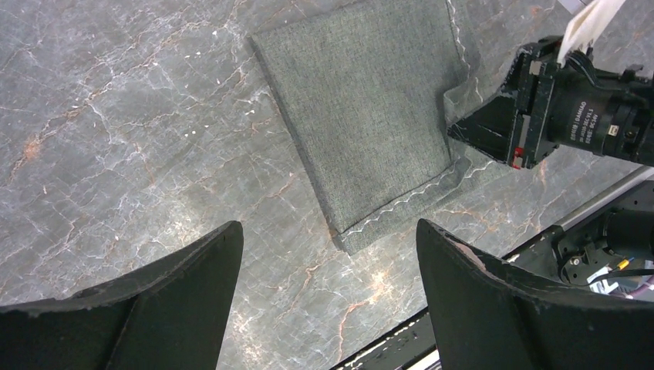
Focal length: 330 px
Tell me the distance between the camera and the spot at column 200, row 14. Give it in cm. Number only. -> 32.3
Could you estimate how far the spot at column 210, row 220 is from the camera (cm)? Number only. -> 33.1
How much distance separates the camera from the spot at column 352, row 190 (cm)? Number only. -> 36.0
